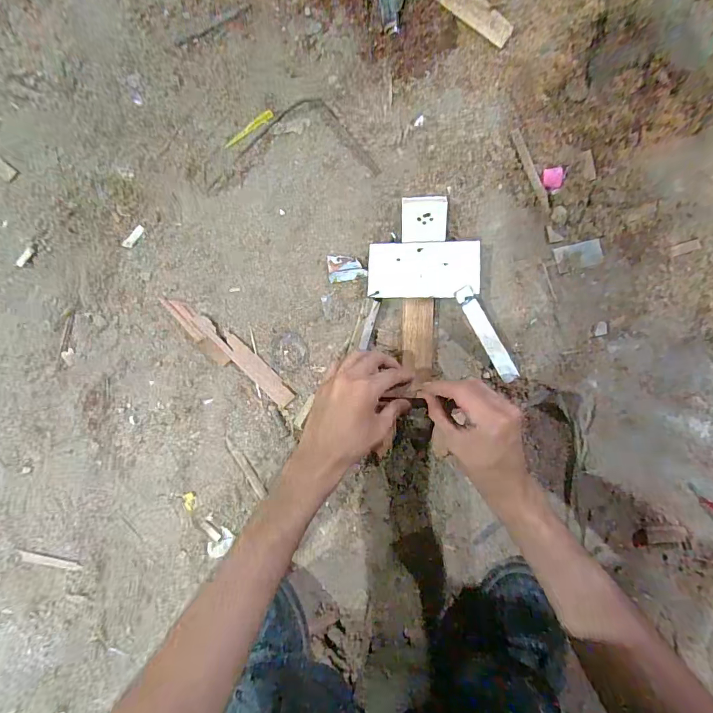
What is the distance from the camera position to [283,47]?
1.584ft

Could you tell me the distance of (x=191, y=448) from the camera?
48.2cm

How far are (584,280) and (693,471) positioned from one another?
260 millimetres

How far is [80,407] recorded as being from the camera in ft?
1.56

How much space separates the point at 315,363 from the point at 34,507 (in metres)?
0.36

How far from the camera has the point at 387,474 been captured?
1.602 ft

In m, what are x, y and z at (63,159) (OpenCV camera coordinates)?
(-0.332, -0.223, 0.468)

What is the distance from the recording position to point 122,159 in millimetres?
477

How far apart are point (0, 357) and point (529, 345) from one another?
23.89 inches

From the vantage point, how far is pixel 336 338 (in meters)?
0.49

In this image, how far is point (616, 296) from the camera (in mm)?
499

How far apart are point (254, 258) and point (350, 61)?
0.843ft

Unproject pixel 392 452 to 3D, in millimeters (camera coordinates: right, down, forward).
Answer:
(42, 112, 483)

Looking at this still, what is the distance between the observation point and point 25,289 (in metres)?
0.47

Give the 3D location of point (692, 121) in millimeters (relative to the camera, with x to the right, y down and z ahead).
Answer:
(389, -273, 479)

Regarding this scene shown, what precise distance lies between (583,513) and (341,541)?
0.943ft

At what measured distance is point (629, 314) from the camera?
0.50 meters

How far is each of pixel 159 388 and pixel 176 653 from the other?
0.925ft
